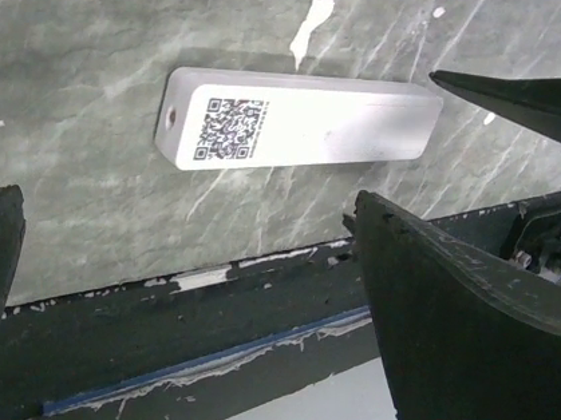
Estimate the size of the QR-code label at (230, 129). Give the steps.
Physical size: about 2.4 cm
Edges: (223, 158), (239, 100)
Apparent size = sqrt((239 - 223)^2 + (158 - 100)^2) = 60 px
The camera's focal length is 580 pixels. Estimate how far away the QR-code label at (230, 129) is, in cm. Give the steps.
Depth = focal length * physical size / apparent size = 580 * 2.4 / 60 = 23.2 cm
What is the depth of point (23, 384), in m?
0.249
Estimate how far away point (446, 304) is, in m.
0.092
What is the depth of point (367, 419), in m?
0.407
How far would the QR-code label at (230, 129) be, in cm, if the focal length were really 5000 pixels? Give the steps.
Depth = focal length * physical size / apparent size = 5000 * 2.4 / 60 = 200.0 cm
